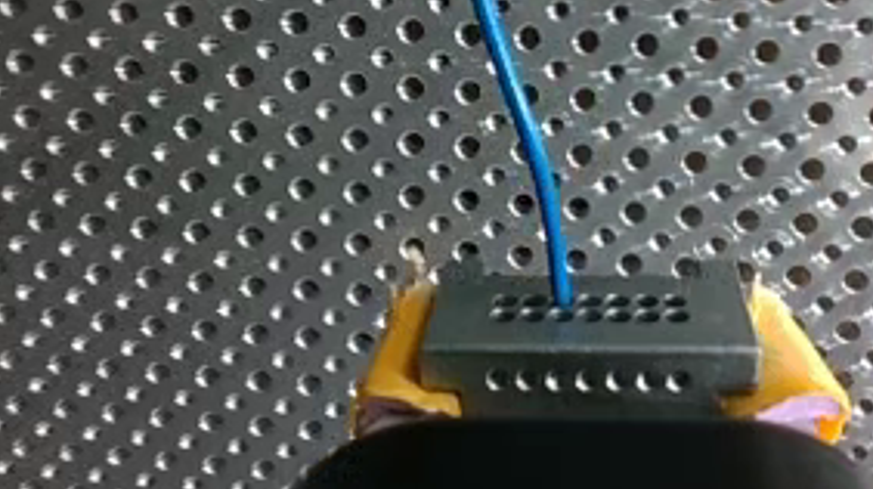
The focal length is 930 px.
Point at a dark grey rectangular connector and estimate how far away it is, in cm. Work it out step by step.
Position in the image: (639, 354)
Opposite edges: (425, 340), (756, 340)
Apparent size = 756 - 425 = 331 px
Real size ~ 4.1 cm
Distance = focal length * real size / apparent size = 930 * 4.1 / 331 = 11.5 cm
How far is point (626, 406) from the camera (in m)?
0.116
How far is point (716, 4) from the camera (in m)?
0.306
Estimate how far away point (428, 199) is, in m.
0.335
